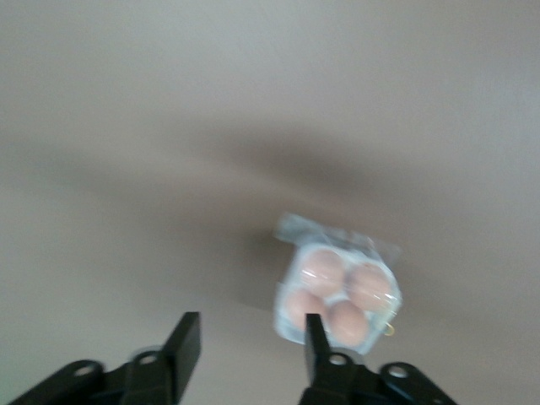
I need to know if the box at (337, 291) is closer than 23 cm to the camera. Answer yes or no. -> No.
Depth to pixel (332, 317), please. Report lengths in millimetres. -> Approximately 331 mm.
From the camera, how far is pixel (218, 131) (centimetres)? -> Approximately 30.2 cm.
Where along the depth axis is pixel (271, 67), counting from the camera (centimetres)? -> Approximately 28.1 cm.
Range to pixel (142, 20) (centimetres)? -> Approximately 26.7 cm.
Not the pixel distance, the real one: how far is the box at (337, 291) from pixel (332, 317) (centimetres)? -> Approximately 3.4 cm.
